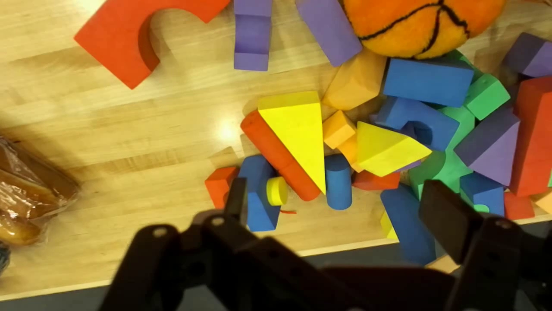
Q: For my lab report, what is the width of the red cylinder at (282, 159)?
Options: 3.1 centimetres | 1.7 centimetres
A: 3.1 centimetres
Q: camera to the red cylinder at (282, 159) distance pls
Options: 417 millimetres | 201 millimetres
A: 417 millimetres
